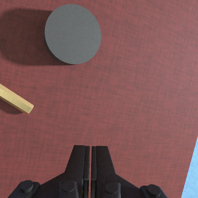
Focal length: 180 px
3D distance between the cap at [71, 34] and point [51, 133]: 8.3 cm
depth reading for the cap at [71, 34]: 12.8 cm
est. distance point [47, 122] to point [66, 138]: 2.4 cm
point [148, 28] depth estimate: 17.0 cm
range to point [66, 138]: 15.6 cm
